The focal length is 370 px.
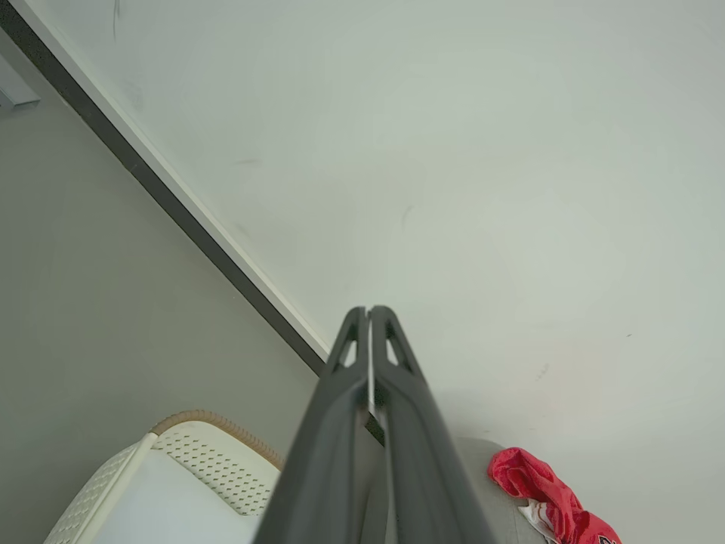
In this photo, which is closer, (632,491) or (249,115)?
(249,115)

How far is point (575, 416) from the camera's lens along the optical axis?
30.47 inches

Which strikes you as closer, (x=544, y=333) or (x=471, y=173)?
(x=471, y=173)

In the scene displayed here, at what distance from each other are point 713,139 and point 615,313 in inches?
11.63

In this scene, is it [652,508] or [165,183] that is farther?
[652,508]

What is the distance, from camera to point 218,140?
593 millimetres

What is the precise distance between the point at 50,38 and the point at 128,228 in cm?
30.0

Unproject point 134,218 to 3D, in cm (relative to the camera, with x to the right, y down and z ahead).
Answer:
(-38.0, -8.9, 60.7)

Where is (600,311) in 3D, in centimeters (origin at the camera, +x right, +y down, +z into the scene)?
(41.9, 7.0, 63.8)

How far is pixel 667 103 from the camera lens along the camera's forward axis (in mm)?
471

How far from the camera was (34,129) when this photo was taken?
20.66 inches

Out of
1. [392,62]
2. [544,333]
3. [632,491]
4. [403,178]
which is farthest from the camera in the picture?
[632,491]

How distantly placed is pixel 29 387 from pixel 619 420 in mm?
1014

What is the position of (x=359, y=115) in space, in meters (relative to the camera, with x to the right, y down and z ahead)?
(-0.004, -0.226, 0.541)

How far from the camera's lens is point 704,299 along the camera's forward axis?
59.5 cm

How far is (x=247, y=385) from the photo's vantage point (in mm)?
652

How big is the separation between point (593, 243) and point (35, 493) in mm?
794

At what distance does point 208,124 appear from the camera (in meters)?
0.582

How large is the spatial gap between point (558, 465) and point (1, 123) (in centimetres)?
124.6

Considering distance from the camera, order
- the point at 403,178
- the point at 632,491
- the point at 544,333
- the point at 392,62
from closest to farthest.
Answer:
the point at 392,62 → the point at 403,178 → the point at 544,333 → the point at 632,491

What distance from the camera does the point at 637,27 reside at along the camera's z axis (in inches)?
17.26

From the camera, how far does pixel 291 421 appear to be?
700 millimetres

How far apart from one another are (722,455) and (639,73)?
856 mm
